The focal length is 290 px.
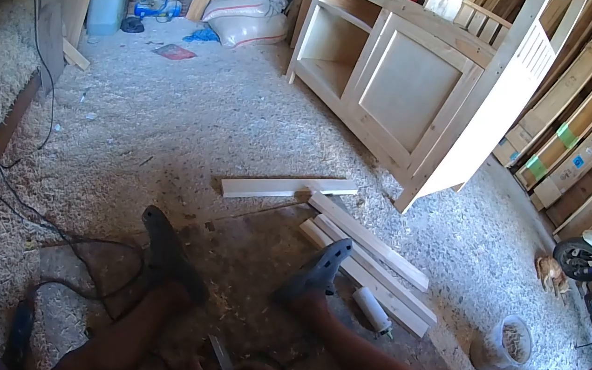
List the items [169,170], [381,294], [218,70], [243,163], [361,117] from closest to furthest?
1. [381,294]
2. [169,170]
3. [243,163]
4. [361,117]
5. [218,70]

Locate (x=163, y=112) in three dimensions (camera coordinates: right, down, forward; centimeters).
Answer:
(-60.4, -33.0, 116.9)

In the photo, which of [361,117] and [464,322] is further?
[361,117]

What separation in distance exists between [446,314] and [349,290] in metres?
0.435

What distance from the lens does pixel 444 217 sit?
1.305 metres

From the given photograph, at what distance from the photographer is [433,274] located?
1021 mm

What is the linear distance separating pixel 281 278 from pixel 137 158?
26.59 inches

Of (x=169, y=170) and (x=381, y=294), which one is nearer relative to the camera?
(x=381, y=294)

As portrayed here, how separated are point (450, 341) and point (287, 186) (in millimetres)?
856

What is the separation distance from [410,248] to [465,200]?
0.687 m

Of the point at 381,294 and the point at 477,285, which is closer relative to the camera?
the point at 381,294

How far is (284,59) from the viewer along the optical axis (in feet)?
6.966

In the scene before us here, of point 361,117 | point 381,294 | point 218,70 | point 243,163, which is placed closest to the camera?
point 381,294

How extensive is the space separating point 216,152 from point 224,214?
0.294 meters

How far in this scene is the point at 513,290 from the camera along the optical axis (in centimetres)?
109.7

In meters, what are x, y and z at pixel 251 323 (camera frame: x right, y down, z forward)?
(-0.124, 0.365, 0.693)

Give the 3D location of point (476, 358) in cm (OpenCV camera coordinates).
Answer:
(66.9, 66.4, 77.4)

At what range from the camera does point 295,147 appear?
4.182 ft

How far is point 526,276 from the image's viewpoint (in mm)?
1209

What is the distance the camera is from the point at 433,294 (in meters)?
0.958

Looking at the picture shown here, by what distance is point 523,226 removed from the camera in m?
1.595

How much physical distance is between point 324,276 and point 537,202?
2.357 m

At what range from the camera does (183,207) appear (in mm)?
875
